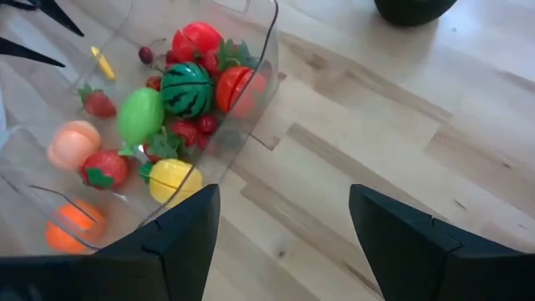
From the camera's view, which side of the striped green melon, left or right, is nearer to the gripper? right
To set a cup down as far from the striped green melon as possible, which side of the image should it go on, left or right? right
To slide the yellow lemon to the nearest side edge of the photo, which way should it move, right or left? left
